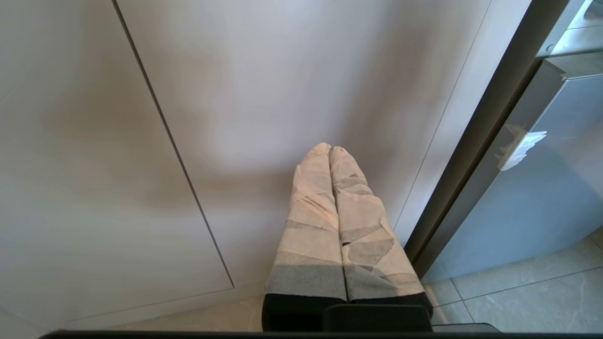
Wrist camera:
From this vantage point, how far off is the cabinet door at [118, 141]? 41.7 cm
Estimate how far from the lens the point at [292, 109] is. 45.0 cm
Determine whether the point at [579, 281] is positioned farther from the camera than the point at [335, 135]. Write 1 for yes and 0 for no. 1
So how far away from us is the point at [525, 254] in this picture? 103.2 cm
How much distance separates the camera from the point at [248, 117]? 44.0 cm
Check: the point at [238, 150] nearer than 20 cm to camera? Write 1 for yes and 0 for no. 0
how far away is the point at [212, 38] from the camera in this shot 34.6 cm
